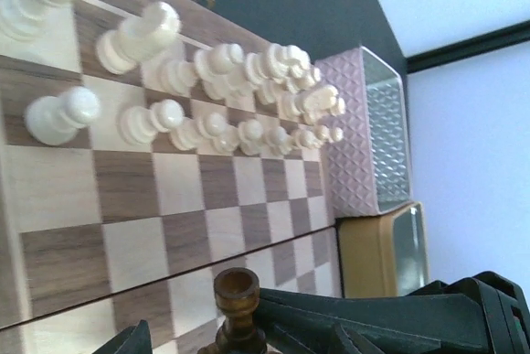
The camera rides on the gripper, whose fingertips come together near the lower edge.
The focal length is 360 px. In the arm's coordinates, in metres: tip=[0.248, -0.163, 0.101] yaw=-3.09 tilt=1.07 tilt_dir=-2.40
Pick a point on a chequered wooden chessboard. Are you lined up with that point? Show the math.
Chequered wooden chessboard: pixel (111, 215)
Spot straight below the gripper: (93, 323)
Gap right in the picture ≈ 0.004 m
Gap up in the picture ≈ 0.043 m
Picture right, in the arm's axes = (cos(yaw), sin(yaw)) = (cos(-3.09), sin(-3.09)) = (-0.999, -0.052)
Picture up, in the arm's axes = (-sin(yaw), cos(yaw)) = (0.052, -0.999)
Move = gap right · picture right + gap up · picture up = 0.004 · (-0.999, -0.052) + 0.043 · (0.052, -0.999) = (-0.002, -0.043) m
Target = tip + move = (0.248, -0.163) + (-0.002, -0.043) = (0.246, -0.206) m
Distance to move = √((-0.002)² + (-0.043)²) = 0.043 m
Lined up (within 0.02 m)? 0.043 ≥ 0.02, so no
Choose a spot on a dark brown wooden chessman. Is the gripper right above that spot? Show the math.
Dark brown wooden chessman: pixel (236, 285)
Spot straight below the gripper: (93, 323)
Gap right in the picture ≈ 0.006 m
Gap up in the picture ≈ 0.016 m
Picture right, in the arm's axes = (cos(yaw), sin(yaw)) = (cos(-3.09), sin(-3.09)) = (-0.999, -0.052)
Picture up, in the arm's axes = (-sin(yaw), cos(yaw)) = (0.052, -0.999)
Move = gap right · picture right + gap up · picture up = 0.006 · (-0.999, -0.052) + 0.016 · (0.052, -0.999) = (-0.005, -0.016) m
Target = tip + move = (0.248, -0.163) + (-0.005, -0.016) = (0.243, -0.179) m
Distance to move = √((-0.005)² + (-0.016)²) = 0.017 m
Lined up (within 0.02 m)? 0.017 < 0.02, so yes
